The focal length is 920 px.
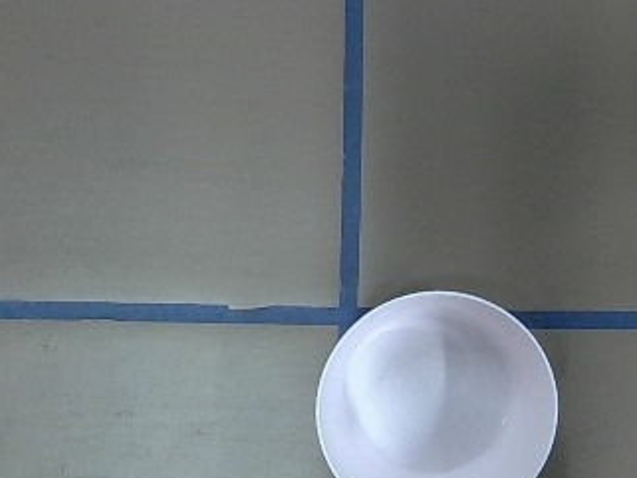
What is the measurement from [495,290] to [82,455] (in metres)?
0.242

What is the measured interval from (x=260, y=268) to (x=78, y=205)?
10.3 cm

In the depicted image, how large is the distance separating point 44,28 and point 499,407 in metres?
0.314

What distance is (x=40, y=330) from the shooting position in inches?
19.87

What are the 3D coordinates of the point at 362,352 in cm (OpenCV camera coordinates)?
(2.4, 6.1, 49.2)

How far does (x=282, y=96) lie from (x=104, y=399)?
190 mm

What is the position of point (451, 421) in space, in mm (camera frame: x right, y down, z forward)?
(72, 100, 492)

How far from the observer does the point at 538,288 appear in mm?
491

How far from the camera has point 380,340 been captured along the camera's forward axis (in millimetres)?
493

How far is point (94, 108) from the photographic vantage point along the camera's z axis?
0.501 metres

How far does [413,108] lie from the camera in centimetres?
49.2

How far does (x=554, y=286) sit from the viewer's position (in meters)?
0.490

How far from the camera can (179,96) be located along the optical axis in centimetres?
49.9

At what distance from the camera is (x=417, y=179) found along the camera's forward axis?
1.617ft

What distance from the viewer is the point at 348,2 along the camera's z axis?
49.3 cm

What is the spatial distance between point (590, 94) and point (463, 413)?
18.5cm

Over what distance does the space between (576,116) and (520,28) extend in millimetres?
55

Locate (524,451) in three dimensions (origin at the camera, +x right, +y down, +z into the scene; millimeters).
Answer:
(107, 111, 466)
